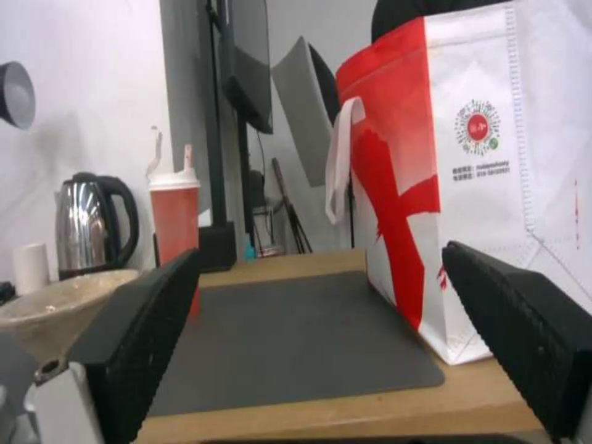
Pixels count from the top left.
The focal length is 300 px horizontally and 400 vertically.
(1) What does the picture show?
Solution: A robot gripper reaches over a wooden table with a dark grey mat, a red and white bag, a red cup, a bowl and a metal kettle.
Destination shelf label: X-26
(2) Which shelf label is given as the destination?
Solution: X-26
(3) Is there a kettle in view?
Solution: Yes, there is.
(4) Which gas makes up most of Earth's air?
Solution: Nitrogen.
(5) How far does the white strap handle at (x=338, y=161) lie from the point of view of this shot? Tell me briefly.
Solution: Roughly 16.0 in.
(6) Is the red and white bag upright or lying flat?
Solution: Upright.
